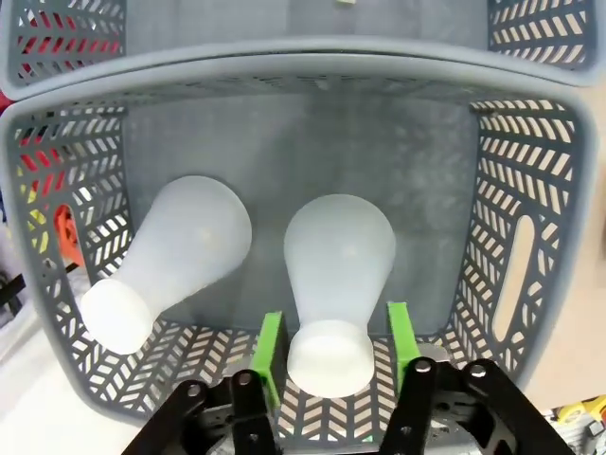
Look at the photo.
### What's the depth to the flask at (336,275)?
about 18.2 centimeters

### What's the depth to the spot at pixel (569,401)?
about 32.3 centimeters

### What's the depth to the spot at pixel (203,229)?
about 21.1 centimeters

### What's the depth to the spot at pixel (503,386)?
about 8.4 centimeters

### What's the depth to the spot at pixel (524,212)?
about 17.0 centimeters

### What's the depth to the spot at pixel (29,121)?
about 14.6 centimeters

